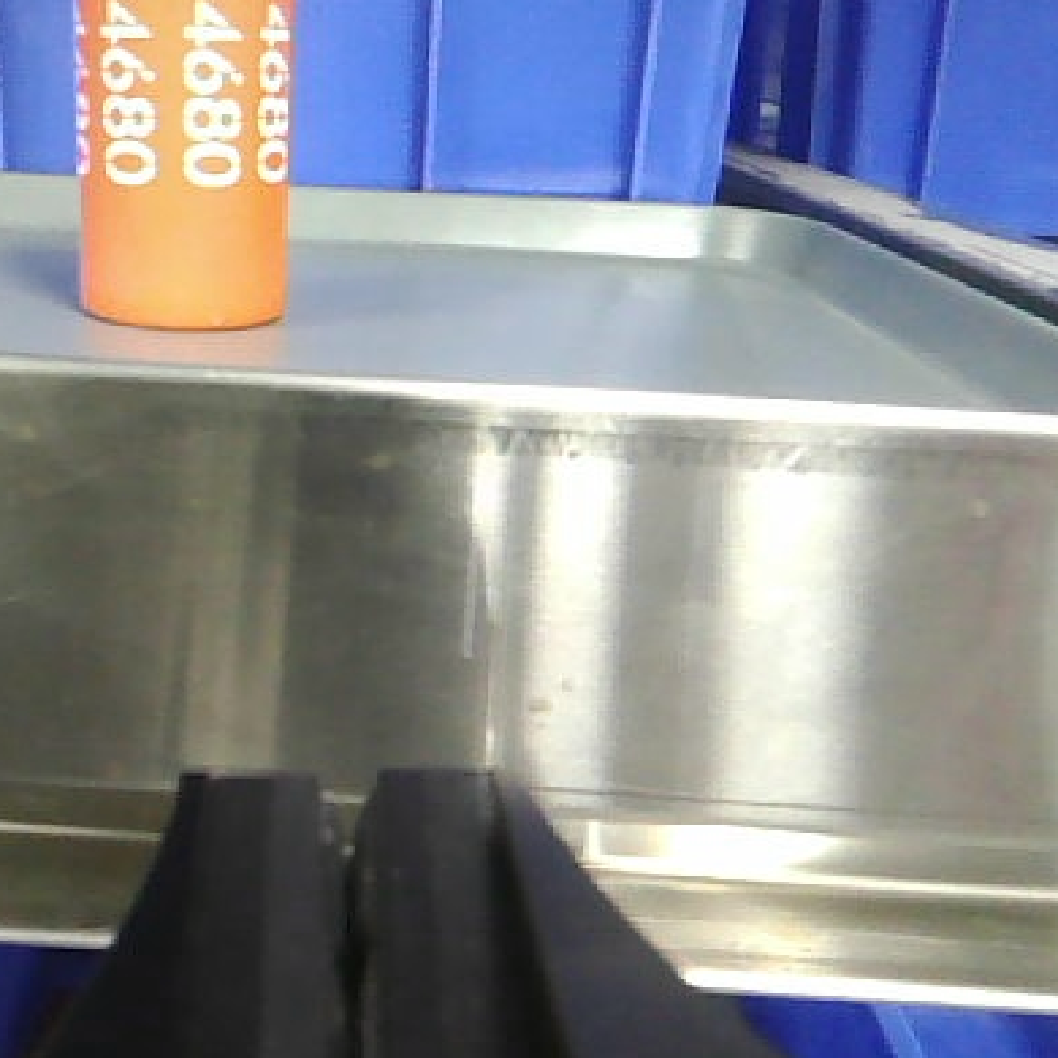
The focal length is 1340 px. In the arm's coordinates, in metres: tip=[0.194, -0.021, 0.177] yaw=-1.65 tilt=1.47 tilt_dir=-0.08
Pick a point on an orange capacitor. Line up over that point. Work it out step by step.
Orange capacitor: pixel (185, 120)
Where the gripper would land: (335, 833)
Error right in the picture ~ -0.028 m
Error up in the picture ~ 0.182 m
Picture right, in the arm's axes = (cos(yaw), sin(yaw)) = (cos(-1.65), sin(-1.65)) = (-0.079, -0.997)
Picture up, in the arm's axes = (-sin(yaw), cos(yaw)) = (0.997, -0.079)
Move = error right * picture right + error up * picture up = -0.028 * (-0.079, -0.997) + 0.182 * (0.997, -0.079) = (0.184, 0.014) m
Goal = tip + move = (0.194, -0.021) + (0.184, 0.014) = (0.378, -0.007) m
Distance to move = sqrt(0.184**2 + 0.014**2) = 0.185 m
Already lined up (within 0.02 m)? 0.185 >= 0.02, so no
